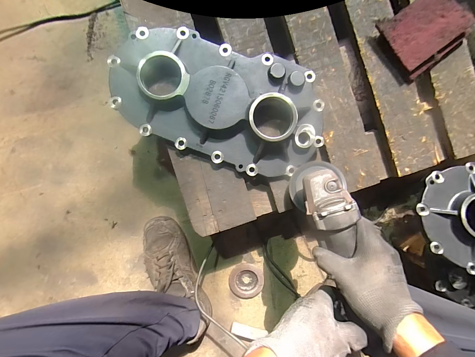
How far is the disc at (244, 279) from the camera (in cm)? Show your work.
Endpoints: (245, 263), (245, 299)
Actual span ≈ 9.2 cm
Span in pixels = 299 - 263 = 36 px
Focal length ≈ 220 px
Depth = focal length * actual span / span in pixels = 220 * 9.2 / 36 = 56.2 cm
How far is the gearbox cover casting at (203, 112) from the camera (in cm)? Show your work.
Endpoints: (106, 60), (324, 140)
Actual span ≈ 42.2 cm
Span in pixels = sqrt((324 - 106)^2 + (140 - 60)^2) = 232 px
Depth = focal length * actual span / span in pixels = 220 * 42.2 / 232 = 40.0 cm
